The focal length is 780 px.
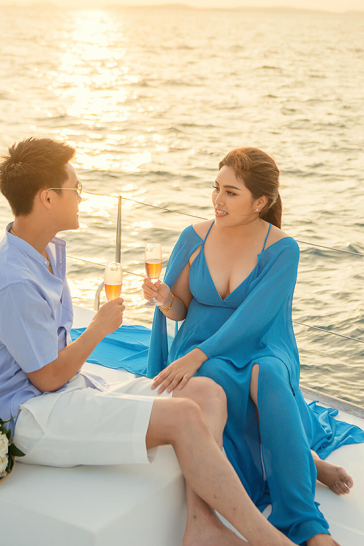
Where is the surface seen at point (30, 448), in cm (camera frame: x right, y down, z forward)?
(-43, 49, 228)

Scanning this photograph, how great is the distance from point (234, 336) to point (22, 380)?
28.1 inches

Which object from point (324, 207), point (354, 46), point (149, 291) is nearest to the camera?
point (149, 291)

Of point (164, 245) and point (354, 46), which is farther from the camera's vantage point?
point (354, 46)

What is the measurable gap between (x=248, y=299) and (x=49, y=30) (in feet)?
160

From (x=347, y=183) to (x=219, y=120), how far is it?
6.32 metres

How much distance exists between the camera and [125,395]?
7.56ft

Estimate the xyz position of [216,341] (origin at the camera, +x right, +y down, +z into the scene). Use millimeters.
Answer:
(117, 228, 2625)

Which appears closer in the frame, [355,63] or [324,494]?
[324,494]

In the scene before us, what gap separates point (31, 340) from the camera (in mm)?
2196

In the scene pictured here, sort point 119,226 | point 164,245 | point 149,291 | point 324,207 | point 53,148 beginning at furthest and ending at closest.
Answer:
point 324,207 → point 164,245 → point 119,226 → point 149,291 → point 53,148

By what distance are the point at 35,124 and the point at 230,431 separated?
1834cm

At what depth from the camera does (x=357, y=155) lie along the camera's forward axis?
17.9 m

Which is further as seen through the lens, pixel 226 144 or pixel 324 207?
pixel 226 144

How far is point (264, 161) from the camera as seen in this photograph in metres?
2.78

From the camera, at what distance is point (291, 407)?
2.43 m

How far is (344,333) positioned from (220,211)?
5731 mm

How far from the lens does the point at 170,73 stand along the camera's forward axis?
28674 mm

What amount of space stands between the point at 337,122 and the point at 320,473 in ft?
63.6

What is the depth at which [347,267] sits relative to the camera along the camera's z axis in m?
10.4

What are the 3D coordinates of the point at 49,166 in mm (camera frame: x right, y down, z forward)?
(-385, -309, 2265)

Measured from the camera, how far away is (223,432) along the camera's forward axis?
2.53 metres

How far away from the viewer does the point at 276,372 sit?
2.48m
